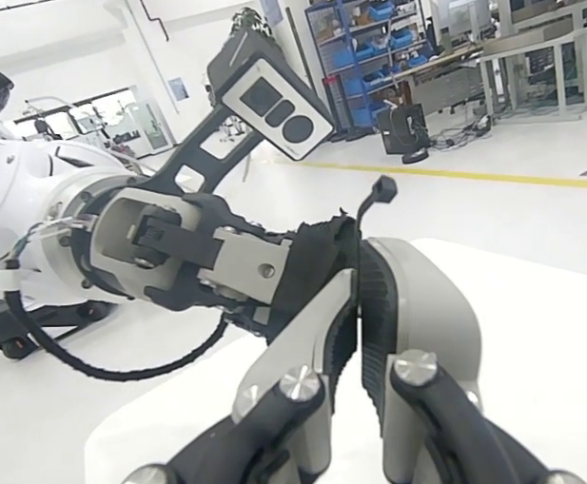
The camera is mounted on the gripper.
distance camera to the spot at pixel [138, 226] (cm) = 17.1
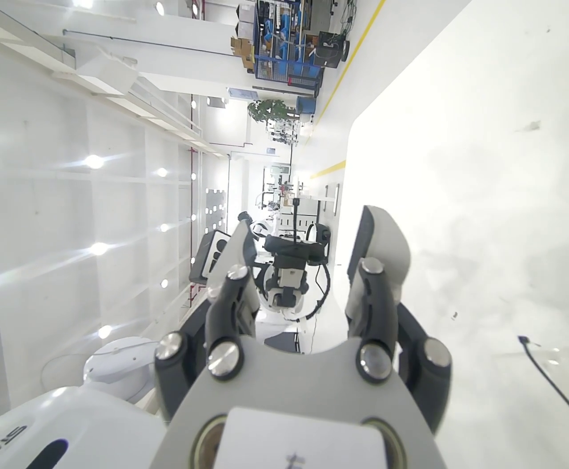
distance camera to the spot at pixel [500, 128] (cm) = 19.8
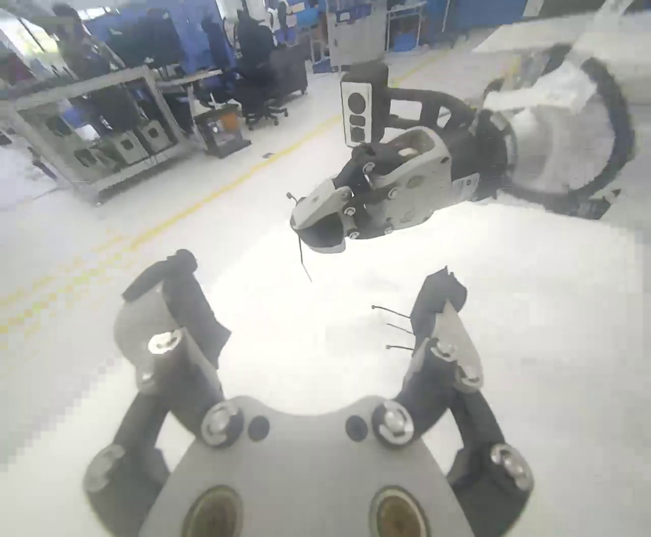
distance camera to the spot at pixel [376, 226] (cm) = 19.3
